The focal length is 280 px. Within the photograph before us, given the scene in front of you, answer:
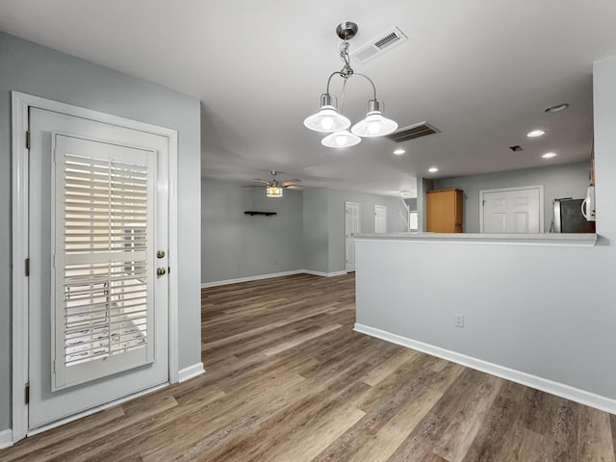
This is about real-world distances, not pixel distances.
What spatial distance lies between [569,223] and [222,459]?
14.0 feet

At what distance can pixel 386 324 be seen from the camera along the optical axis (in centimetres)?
326

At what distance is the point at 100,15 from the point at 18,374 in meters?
2.19

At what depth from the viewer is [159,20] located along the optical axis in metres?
1.60

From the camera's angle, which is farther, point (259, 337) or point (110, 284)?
point (259, 337)

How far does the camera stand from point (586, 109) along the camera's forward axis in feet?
9.12

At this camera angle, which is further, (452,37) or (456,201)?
(456,201)

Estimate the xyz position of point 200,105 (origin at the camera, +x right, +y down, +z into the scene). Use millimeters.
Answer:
(-1019, -1192, 2645)

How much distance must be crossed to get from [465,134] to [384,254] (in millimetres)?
1844

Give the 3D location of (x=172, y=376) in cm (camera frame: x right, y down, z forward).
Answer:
(-113, 122, 233)

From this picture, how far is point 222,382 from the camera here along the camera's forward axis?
2.35m

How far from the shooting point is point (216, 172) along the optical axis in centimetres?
567

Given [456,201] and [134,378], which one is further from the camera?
[456,201]

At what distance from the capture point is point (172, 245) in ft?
7.71

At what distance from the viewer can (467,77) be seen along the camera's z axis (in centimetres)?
221

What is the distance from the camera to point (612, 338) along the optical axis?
6.43ft

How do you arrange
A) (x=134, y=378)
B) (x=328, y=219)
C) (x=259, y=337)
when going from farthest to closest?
(x=328, y=219), (x=259, y=337), (x=134, y=378)

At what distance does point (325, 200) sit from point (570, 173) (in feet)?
16.5

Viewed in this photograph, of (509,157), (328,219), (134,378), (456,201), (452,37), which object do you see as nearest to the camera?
(452,37)

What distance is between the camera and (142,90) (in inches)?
87.7

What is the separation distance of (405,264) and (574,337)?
1.42 metres

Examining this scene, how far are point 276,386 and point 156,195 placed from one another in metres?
1.84

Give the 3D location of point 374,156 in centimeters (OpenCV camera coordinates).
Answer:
(108, -121, 452)
